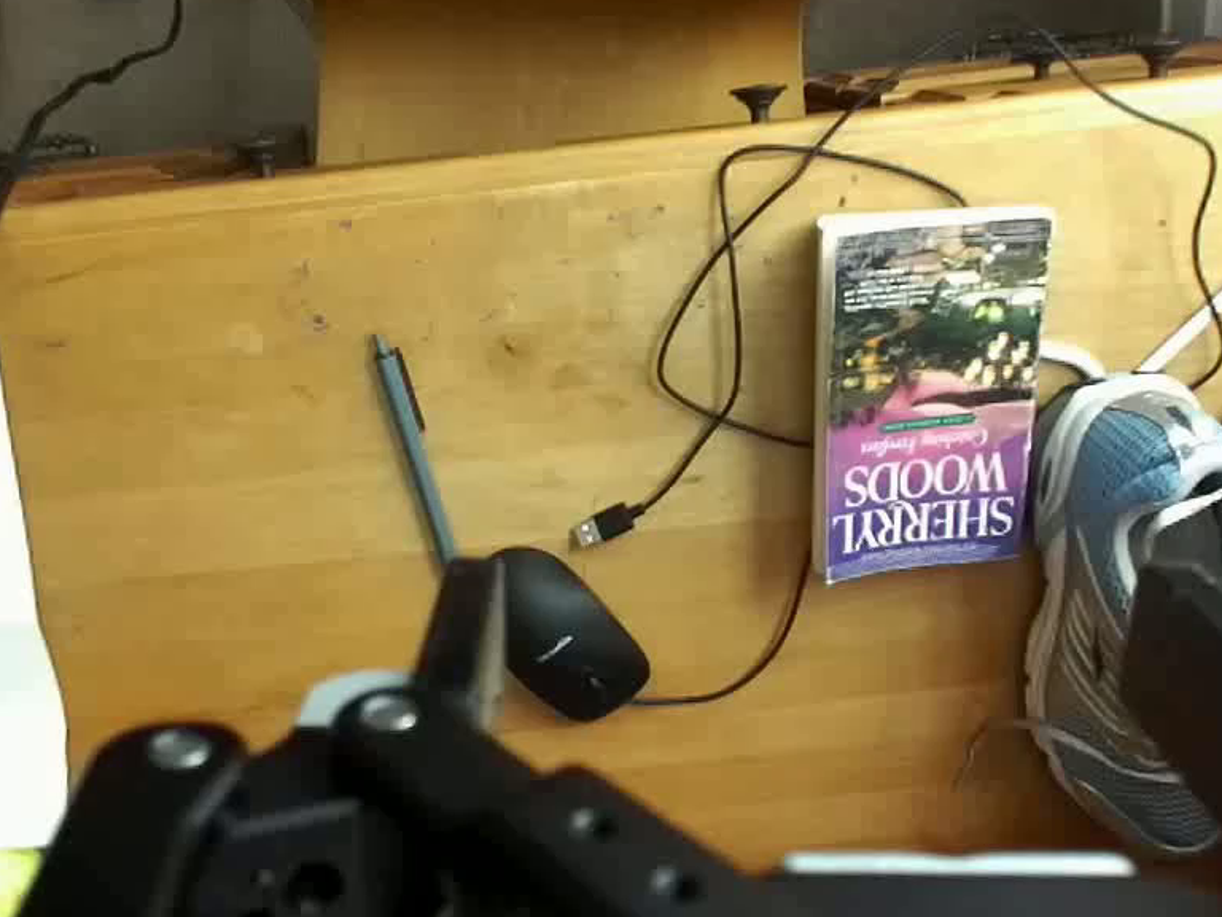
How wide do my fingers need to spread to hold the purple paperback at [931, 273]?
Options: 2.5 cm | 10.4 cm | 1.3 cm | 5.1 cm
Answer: 10.4 cm
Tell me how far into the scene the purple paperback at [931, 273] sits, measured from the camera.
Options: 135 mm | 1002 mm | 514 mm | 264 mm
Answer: 514 mm
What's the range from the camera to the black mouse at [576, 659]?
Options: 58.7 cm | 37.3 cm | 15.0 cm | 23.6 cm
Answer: 58.7 cm
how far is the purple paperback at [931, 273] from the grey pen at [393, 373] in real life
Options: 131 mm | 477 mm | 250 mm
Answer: 250 mm
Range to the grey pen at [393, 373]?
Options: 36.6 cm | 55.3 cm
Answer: 55.3 cm
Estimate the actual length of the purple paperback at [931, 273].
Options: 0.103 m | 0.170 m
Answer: 0.170 m
